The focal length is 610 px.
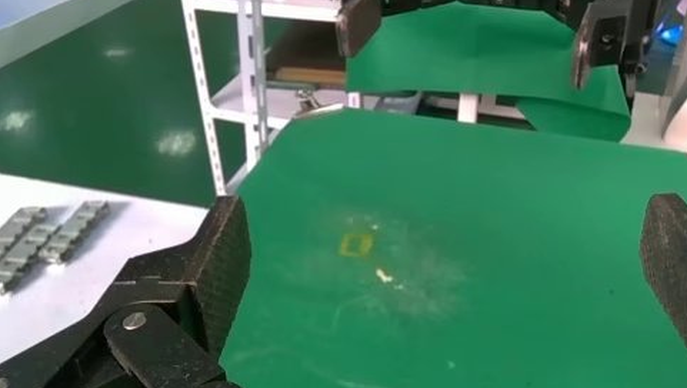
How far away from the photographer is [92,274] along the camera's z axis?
2.117ft

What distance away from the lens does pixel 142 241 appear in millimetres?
682

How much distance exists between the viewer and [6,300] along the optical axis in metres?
0.618

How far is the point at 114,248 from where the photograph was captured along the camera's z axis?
0.676 meters
